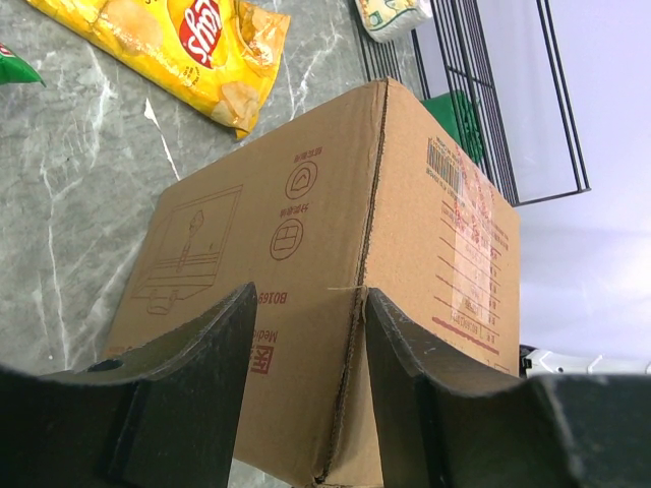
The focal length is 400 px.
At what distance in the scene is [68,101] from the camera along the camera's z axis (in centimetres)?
32.9

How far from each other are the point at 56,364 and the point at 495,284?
0.32m

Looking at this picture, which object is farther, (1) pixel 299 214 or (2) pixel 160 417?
(1) pixel 299 214

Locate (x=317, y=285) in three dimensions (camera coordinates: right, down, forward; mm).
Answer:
(-3, 16, 164)

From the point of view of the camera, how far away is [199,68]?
38.9 cm

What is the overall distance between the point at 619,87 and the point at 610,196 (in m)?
0.18

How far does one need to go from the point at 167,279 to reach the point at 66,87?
0.20m

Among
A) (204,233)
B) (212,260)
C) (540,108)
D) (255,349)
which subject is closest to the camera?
(255,349)

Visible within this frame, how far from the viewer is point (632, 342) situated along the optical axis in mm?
767

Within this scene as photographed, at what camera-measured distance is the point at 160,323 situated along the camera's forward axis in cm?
25.7

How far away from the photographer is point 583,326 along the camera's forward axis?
2.681 feet

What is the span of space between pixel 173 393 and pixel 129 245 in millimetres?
314

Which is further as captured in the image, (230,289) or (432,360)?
(230,289)

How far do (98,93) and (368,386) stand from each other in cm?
34.9

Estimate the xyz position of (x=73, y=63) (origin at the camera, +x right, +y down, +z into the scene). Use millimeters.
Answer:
(-214, -157, 337)

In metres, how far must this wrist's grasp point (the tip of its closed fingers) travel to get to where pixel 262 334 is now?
0.04

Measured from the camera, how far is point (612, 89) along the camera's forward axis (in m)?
0.65

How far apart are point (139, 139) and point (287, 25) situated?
22.5 centimetres

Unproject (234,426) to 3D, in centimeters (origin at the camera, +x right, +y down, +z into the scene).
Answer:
(-2.6, 5.3, 11.6)

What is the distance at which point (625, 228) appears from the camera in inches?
27.87

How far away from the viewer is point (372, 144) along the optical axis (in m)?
0.17

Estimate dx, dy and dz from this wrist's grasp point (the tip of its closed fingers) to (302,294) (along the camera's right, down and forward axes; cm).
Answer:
(-0.3, 0.2, 1.9)

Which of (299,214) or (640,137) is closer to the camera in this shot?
(299,214)

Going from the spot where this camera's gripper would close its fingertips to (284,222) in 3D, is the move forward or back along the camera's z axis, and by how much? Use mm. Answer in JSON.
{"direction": "forward", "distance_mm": 48}

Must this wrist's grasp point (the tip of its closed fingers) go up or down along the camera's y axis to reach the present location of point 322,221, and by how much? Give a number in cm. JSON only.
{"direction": "up", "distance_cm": 2.9}

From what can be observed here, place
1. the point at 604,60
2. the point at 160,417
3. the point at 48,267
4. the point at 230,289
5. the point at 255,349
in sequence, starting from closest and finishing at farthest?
1. the point at 160,417
2. the point at 255,349
3. the point at 230,289
4. the point at 48,267
5. the point at 604,60

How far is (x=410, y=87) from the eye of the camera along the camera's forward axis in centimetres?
74.5
